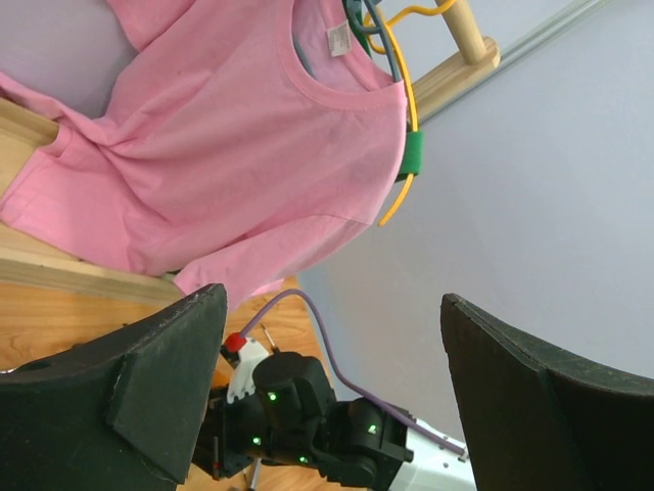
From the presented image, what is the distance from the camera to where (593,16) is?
0.768m

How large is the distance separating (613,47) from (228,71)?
2.385 feet

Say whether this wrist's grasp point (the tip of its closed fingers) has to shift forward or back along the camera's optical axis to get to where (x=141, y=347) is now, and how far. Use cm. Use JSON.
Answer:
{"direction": "back", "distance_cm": 6.2}

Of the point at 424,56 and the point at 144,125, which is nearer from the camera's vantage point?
the point at 144,125

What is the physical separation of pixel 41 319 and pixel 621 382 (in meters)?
0.576

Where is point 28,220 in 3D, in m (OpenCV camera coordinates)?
(-0.394, -0.037, 0.509)

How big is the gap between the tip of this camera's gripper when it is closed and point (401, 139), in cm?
28.9

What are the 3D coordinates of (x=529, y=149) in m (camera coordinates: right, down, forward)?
(0.392, -0.198, 0.790)

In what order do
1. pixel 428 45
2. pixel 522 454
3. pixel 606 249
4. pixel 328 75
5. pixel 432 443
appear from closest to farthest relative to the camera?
1. pixel 522 454
2. pixel 432 443
3. pixel 328 75
4. pixel 606 249
5. pixel 428 45

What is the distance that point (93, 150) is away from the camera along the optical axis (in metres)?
0.587

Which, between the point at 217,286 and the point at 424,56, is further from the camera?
the point at 424,56

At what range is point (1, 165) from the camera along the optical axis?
0.517 meters

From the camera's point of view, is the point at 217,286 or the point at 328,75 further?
the point at 328,75

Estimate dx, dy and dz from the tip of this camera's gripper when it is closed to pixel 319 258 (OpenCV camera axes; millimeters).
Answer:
(-15, -8, 310)

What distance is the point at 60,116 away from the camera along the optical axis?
0.556m

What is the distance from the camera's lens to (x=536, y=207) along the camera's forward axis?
0.770 metres

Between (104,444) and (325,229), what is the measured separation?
35.7 centimetres

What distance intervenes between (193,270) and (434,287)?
54.4 centimetres

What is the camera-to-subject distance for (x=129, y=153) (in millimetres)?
580

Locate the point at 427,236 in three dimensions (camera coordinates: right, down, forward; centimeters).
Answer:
(20.7, -2.7, 87.6)

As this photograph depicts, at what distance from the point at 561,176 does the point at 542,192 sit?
45 millimetres

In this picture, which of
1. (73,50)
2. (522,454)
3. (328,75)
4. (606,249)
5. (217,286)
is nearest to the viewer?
(522,454)

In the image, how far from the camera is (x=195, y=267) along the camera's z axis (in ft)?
1.548

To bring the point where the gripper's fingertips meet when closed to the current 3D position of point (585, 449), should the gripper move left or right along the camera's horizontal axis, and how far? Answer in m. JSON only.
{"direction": "right", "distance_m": 0.041}

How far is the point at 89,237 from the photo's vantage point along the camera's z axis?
56.9cm

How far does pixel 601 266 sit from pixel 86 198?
864 mm

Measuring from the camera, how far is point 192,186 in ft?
1.805
